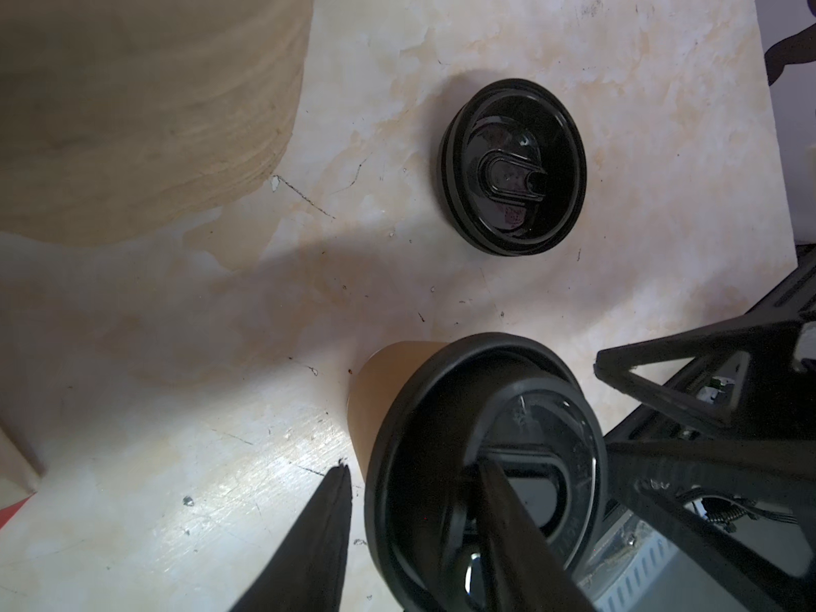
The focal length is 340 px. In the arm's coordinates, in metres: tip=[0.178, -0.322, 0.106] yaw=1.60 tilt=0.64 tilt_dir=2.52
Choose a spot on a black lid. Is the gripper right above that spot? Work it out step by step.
Black lid: at (418, 424)
Where the gripper would land: (409, 487)
Gap right in the image ≈ 0.005 m
Gap up in the image ≈ 0.014 m
Image right, in the arm's axes = (cos(yaw), sin(yaw)) = (cos(1.60), sin(1.60)) = (-0.029, 1.000)
Image up, in the arm's axes = (-sin(yaw), cos(yaw)) = (-1.000, -0.029)
Move = gap right × image right + gap up × image up = 0.005 × (-0.029, 1.000) + 0.014 × (-1.000, -0.029) = (-0.014, 0.005) m
Goal = tip + move = (0.178, -0.322) + (-0.014, 0.005) = (0.164, -0.317) m
Length of the move = √((-0.014)² + 0.005²) = 0.015 m
Lined up (within 0.02 m)? 0.015 < 0.02, so yes
